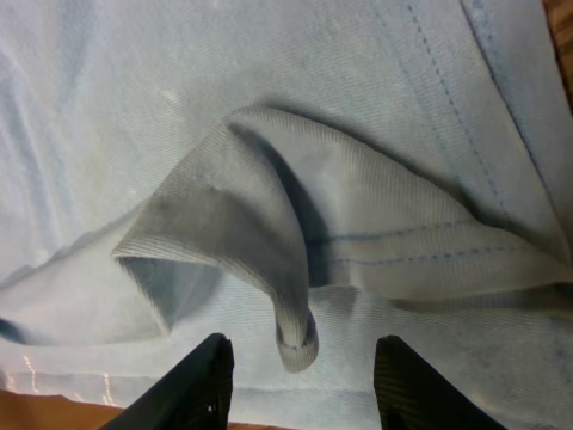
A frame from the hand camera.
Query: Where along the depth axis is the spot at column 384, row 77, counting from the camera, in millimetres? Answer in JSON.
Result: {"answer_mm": 90}
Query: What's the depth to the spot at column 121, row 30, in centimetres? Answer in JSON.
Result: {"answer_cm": 12.5}
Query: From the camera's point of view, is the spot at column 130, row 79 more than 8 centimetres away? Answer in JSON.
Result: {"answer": true}
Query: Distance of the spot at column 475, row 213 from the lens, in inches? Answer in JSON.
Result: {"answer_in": 3.6}
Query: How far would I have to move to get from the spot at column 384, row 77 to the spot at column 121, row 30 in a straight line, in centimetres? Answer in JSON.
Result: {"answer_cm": 8.7}
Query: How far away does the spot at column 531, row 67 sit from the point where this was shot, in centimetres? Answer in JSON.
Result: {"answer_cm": 7.5}
